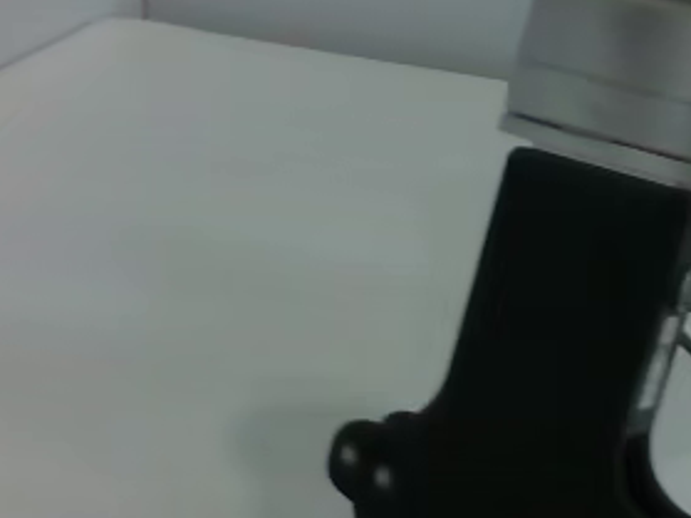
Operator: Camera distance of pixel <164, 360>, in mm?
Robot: 551 mm
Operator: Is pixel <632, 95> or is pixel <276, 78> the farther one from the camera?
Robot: pixel <276, 78>
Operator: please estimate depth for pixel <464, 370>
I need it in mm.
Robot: 321 mm
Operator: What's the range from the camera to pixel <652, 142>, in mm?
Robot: 294 mm
